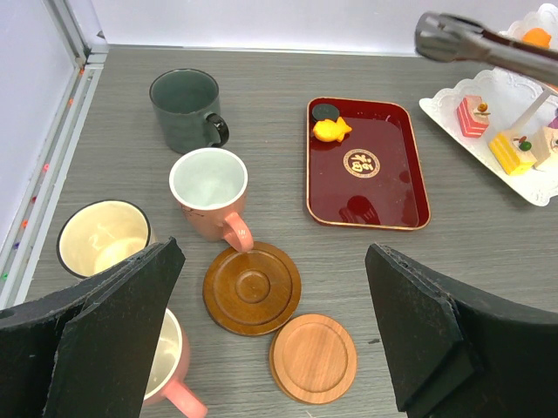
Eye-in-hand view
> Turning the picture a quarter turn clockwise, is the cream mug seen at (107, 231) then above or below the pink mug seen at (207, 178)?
above
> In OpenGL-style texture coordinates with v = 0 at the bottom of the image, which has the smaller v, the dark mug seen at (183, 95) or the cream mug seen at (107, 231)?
the cream mug
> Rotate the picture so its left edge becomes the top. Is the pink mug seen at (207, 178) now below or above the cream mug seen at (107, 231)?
below
